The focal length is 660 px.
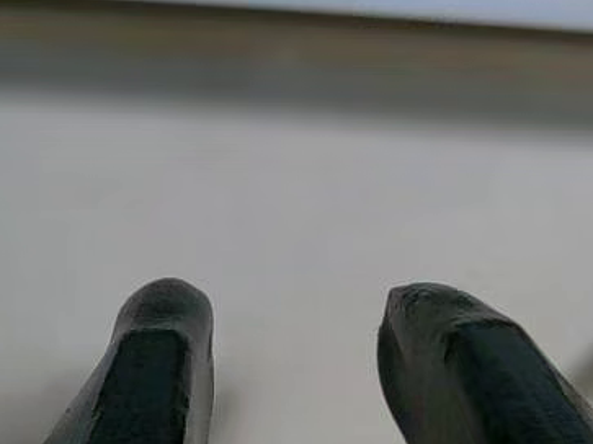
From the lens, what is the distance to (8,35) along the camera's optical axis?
0.129 meters

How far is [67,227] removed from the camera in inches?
6.24

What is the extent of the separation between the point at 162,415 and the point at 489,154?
0.104 metres

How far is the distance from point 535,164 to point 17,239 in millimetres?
125

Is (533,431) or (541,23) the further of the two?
(541,23)

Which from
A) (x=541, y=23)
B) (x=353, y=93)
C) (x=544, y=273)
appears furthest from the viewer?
(x=544, y=273)

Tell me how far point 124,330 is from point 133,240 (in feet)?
0.276

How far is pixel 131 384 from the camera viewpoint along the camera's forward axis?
0.066 m

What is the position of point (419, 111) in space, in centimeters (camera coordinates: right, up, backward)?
(2.5, 2.3, -13.9)

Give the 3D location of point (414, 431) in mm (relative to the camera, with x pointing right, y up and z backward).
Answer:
(16, -29, -89)

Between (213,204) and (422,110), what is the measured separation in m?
0.051

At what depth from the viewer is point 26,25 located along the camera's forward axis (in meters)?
0.127

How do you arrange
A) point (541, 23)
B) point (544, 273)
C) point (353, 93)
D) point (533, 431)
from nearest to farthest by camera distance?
point (533, 431)
point (541, 23)
point (353, 93)
point (544, 273)

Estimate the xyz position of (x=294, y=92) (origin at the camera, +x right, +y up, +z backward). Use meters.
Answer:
(-0.001, 0.027, -0.137)

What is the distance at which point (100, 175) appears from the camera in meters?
0.149

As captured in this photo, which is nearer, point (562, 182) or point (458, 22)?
point (458, 22)

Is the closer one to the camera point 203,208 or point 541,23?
point 541,23

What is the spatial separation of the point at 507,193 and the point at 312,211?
1.72 inches

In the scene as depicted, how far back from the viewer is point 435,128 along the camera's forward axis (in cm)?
14.1

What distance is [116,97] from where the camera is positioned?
5.42 inches

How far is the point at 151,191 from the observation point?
0.152 meters

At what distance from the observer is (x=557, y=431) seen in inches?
2.50
